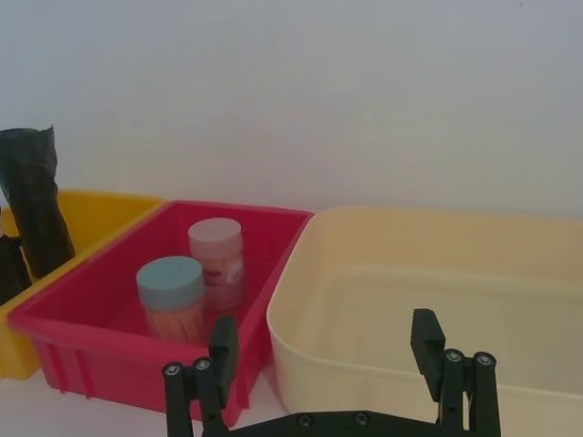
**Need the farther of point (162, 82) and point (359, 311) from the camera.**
point (162, 82)

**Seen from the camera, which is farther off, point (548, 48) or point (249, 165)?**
point (249, 165)

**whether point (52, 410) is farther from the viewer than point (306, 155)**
Nope

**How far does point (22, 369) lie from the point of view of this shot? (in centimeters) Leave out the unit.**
34.5

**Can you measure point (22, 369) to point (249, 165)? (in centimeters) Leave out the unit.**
32.8

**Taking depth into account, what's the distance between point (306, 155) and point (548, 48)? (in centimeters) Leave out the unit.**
27.3

